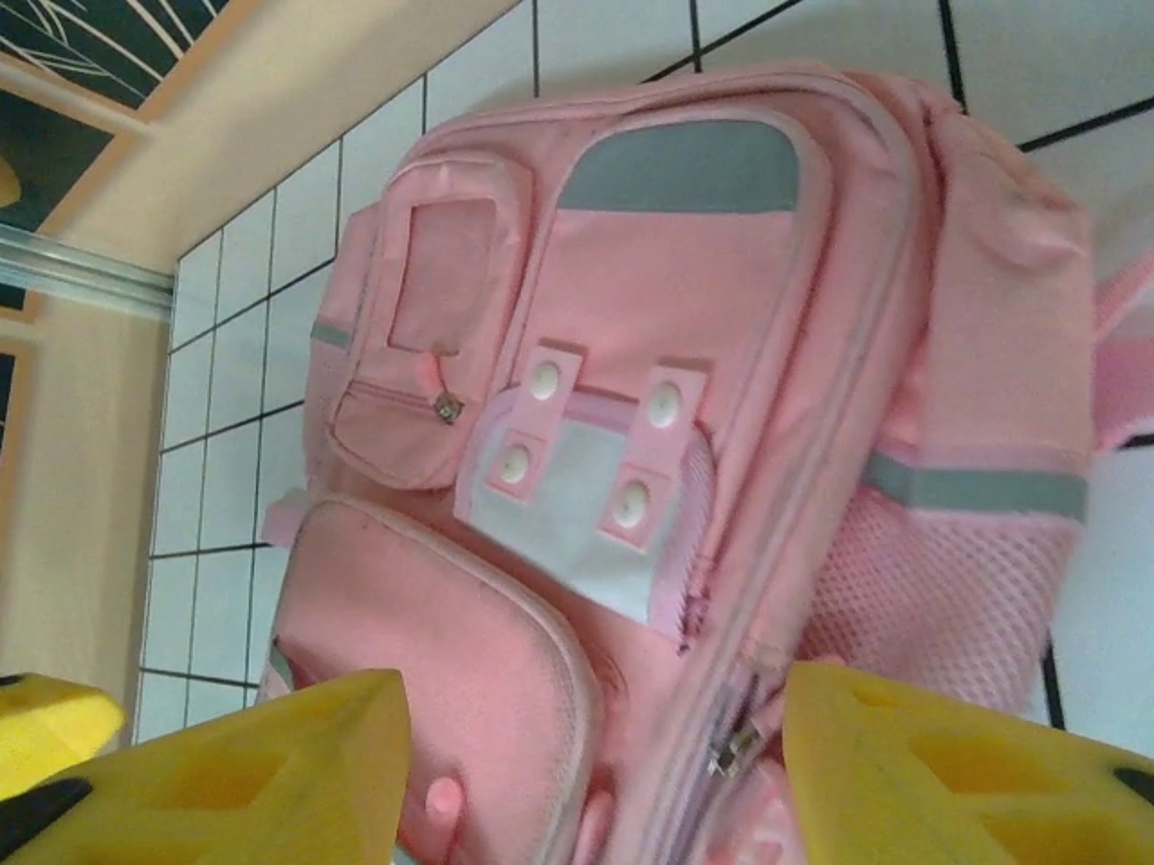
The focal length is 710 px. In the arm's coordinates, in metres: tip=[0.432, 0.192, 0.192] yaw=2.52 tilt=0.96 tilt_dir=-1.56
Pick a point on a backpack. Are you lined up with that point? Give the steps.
Backpack: at (722, 327)
Where the gripper would land if lowered vertically: (893, 660)
Offset right in the picture ~ -0.036 m
Offset up in the picture ~ 0.100 m
Picture right, in the arm's axes = (cos(yaw), sin(yaw)) = (cos(2.52), sin(2.52)) = (-0.813, 0.582)
Picture up, in the arm's axes = (-sin(yaw), cos(yaw)) = (-0.582, -0.813)
Move = offset right * picture right + offset up * picture up = -0.036 * (-0.813, 0.582) + 0.100 * (-0.582, -0.813) = (-0.029, -0.102) m
Target = tip + move = (0.432, 0.192) + (-0.029, -0.102) = (0.403, 0.090) m
Distance to move = sqrt((-0.029)**2 + (-0.102)**2) = 0.106 m
Lined up (within 0.02 m)? 0.106 >= 0.02, so no
